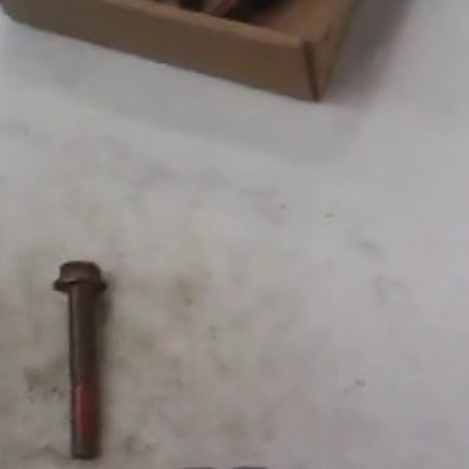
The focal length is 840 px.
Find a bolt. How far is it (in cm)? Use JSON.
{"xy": [79, 279], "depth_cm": 32.0}
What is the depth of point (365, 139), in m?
0.334
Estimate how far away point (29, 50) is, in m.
0.376
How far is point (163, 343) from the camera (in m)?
0.318
